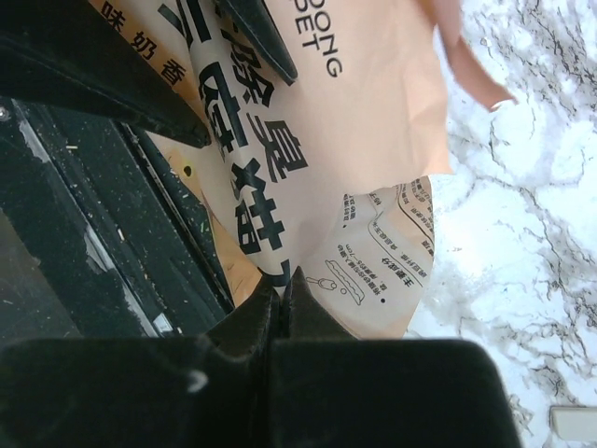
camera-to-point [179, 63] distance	12.6 cm
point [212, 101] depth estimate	10.6 cm
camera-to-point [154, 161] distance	29.0 cm
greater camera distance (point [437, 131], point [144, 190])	point [144, 190]
